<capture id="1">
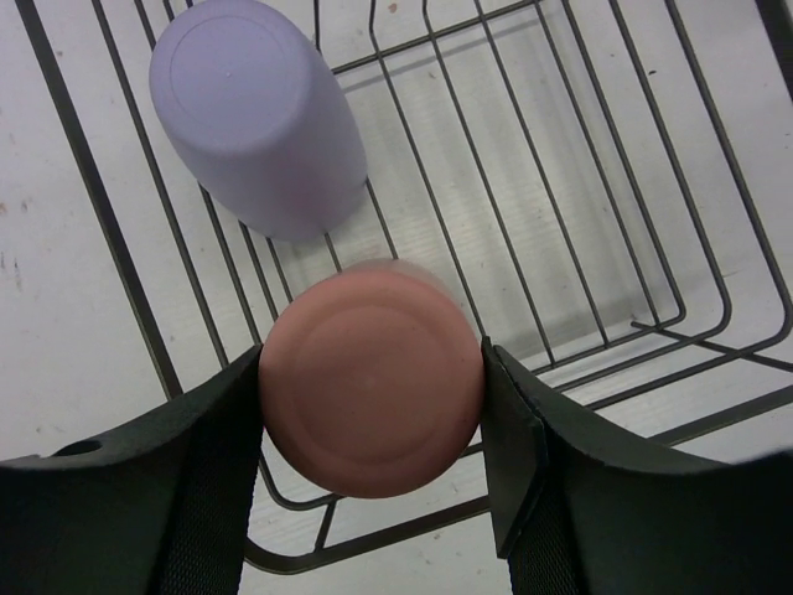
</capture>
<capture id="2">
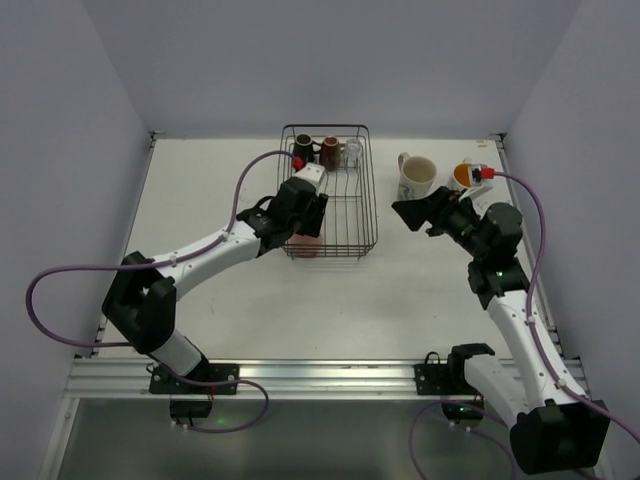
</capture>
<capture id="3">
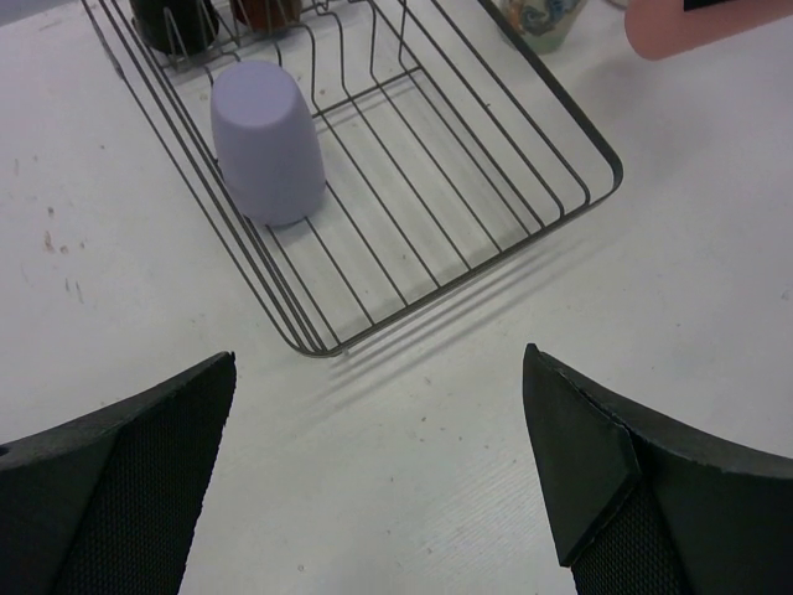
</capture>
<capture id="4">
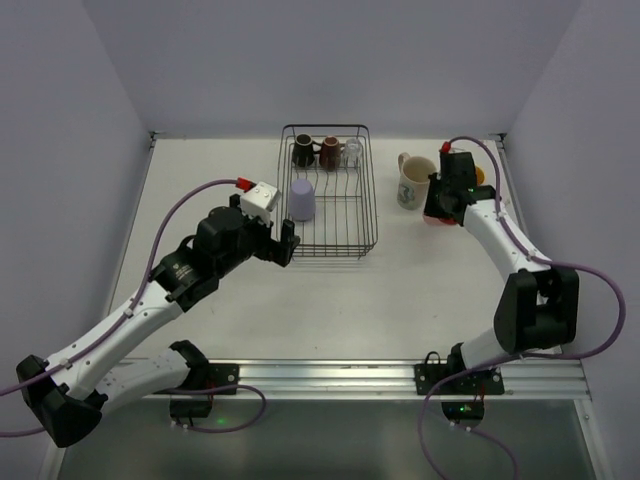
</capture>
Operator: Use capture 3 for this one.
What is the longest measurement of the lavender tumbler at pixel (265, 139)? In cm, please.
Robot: 12.0 cm
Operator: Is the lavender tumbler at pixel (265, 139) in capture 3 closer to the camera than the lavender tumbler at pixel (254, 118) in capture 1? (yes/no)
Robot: no
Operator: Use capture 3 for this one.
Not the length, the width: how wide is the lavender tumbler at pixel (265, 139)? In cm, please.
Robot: 6.6 cm
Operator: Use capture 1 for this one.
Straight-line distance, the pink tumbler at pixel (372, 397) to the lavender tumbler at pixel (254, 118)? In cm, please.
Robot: 9.5 cm
